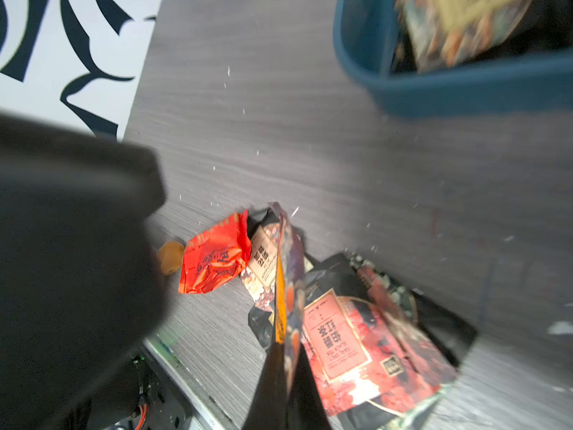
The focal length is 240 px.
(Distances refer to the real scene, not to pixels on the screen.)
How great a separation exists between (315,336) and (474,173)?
0.150 metres

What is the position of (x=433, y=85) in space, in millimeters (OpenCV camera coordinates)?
(73, -60, 118)

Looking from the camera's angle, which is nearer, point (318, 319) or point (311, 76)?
point (318, 319)

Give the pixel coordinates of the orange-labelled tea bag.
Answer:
(292, 253)

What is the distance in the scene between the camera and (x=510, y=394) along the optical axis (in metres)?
0.133

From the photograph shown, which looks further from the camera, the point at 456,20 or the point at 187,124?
the point at 187,124

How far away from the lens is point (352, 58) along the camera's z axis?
0.489 ft

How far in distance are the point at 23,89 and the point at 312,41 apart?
0.462m

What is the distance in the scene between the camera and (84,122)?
17.78 inches

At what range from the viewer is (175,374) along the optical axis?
0.282 meters

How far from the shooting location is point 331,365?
161 mm

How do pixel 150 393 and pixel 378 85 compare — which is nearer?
pixel 378 85

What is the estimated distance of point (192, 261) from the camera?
252 mm

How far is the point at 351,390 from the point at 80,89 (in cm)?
58.6

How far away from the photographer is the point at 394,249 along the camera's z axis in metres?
0.177

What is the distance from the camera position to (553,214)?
0.134 metres

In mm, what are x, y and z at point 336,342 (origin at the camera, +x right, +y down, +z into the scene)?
(34, 81, 162)

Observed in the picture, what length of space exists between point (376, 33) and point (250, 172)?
161mm
